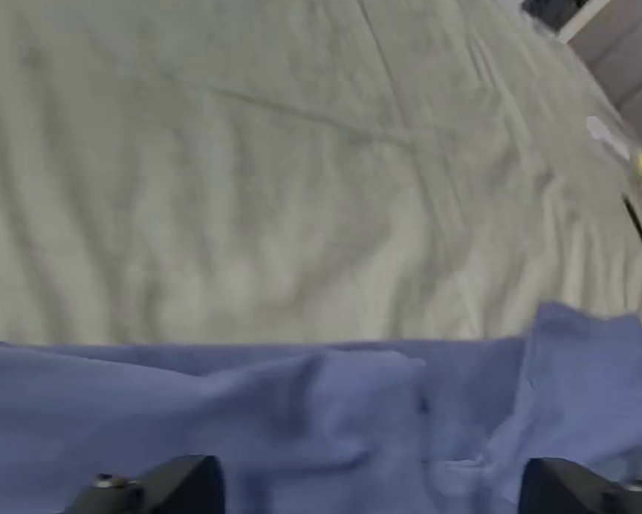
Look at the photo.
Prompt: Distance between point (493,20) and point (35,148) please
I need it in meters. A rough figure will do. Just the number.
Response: 0.85

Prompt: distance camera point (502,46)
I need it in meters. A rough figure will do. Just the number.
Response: 0.65

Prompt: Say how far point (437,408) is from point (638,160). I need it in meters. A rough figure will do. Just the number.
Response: 0.89

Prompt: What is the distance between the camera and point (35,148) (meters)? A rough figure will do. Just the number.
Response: 0.18

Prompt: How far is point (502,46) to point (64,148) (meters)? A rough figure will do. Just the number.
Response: 0.72

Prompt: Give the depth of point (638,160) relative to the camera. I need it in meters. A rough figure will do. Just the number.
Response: 0.75

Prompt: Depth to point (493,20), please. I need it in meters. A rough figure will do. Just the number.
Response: 0.73

